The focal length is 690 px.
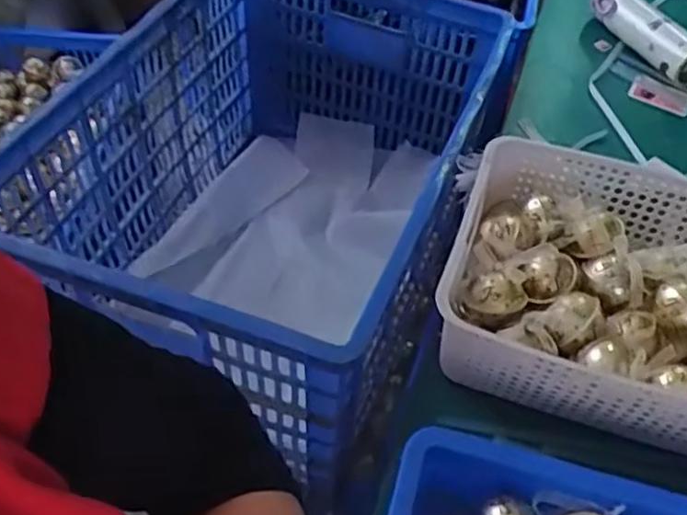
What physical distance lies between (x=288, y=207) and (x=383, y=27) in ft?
1.16

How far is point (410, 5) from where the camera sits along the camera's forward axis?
3.396ft

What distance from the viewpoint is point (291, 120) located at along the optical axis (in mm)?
1275

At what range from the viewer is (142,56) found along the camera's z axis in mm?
931

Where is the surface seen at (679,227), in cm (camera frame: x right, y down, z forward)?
(37.0, -3.3, 73.9)

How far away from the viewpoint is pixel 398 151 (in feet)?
4.13

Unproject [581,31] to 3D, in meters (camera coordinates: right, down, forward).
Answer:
(0.382, -0.362, 1.077)

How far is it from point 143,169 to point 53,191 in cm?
17.4

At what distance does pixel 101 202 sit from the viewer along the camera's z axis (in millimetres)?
965

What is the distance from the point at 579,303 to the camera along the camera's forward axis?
0.62 metres

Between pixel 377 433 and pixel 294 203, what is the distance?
1.421ft

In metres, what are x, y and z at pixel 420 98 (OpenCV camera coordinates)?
(0.133, -0.272, 1.172)

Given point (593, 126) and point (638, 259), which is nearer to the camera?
point (638, 259)

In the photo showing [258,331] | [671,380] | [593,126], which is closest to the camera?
[671,380]

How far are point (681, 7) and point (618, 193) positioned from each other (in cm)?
53.2

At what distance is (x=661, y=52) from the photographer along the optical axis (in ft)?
3.22

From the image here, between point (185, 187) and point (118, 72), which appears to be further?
point (185, 187)

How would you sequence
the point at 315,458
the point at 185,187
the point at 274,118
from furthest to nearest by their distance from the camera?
the point at 274,118 > the point at 185,187 > the point at 315,458

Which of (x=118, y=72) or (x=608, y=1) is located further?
(x=608, y=1)

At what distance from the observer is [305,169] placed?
1269mm

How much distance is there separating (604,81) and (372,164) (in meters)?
0.42

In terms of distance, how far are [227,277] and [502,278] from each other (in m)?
0.61

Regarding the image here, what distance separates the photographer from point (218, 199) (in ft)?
4.02
